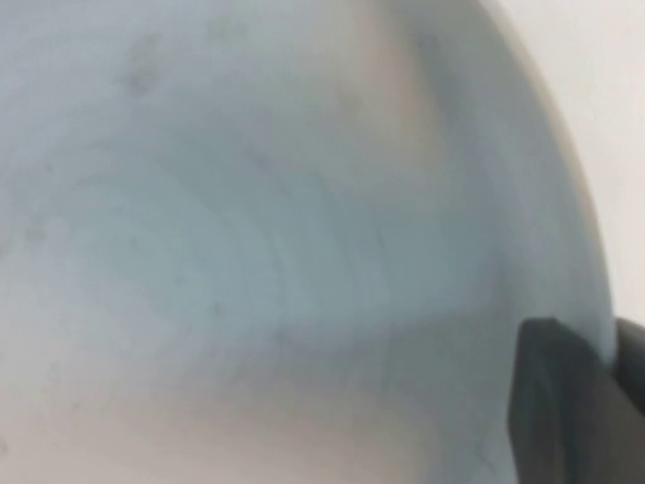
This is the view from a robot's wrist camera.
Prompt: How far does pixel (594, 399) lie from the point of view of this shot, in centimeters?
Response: Close to 9.0cm.

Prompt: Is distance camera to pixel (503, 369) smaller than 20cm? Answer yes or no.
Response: yes

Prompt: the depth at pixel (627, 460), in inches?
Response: It's about 3.0in away.

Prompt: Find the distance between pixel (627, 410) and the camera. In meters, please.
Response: Close to 0.088m.

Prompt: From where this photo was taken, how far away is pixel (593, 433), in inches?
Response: I'd say 3.2in.

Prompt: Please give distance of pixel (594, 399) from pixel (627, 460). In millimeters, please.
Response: My estimate is 13mm.

